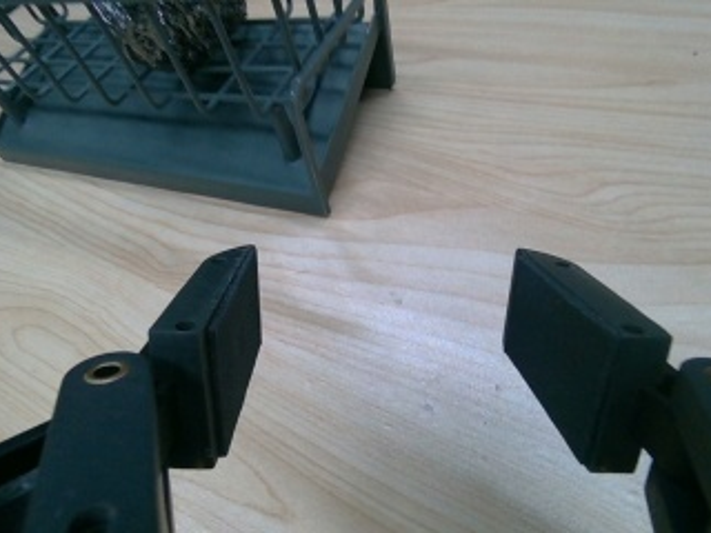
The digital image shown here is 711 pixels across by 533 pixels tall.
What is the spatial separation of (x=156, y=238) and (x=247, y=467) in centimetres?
12.0

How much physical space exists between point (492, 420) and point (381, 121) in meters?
0.154

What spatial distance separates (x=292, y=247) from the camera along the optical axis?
205 mm

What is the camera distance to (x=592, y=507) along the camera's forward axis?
13.2cm

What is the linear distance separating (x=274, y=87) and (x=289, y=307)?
0.096m

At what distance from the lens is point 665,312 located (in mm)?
159

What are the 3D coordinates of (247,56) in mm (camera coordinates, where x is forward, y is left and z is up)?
(221, 50, 97)

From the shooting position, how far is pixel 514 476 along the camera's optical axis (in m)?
0.140

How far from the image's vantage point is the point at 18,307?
0.217 m

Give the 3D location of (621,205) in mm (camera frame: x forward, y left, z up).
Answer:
(186, -101, 23)

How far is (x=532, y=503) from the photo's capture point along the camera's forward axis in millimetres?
135

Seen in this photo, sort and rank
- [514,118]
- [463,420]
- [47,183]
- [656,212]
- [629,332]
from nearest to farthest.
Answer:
[629,332] → [463,420] → [656,212] → [514,118] → [47,183]

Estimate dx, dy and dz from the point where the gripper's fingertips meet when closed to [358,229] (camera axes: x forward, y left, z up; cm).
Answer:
(9.1, 0.5, 2.2)

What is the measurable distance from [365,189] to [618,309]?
14.8 centimetres

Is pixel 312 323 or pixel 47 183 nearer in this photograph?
pixel 312 323

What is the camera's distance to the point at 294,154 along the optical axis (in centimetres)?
20.8

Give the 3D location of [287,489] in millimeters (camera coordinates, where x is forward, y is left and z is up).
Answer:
(150, 21, -70)

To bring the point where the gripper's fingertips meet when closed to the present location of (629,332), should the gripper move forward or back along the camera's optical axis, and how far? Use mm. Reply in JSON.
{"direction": "back", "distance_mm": 40}

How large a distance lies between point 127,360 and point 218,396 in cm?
1.5

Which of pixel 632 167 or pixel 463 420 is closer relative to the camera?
pixel 463 420

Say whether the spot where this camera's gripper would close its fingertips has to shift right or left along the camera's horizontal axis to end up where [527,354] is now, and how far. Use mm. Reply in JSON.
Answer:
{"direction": "right", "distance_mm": 29}

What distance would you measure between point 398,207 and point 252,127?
7.9cm

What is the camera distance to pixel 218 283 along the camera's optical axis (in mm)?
87

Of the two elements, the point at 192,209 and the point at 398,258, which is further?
the point at 192,209

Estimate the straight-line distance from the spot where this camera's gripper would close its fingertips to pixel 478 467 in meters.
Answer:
0.068

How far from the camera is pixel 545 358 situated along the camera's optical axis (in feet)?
0.301

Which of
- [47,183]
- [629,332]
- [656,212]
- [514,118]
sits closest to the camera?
[629,332]
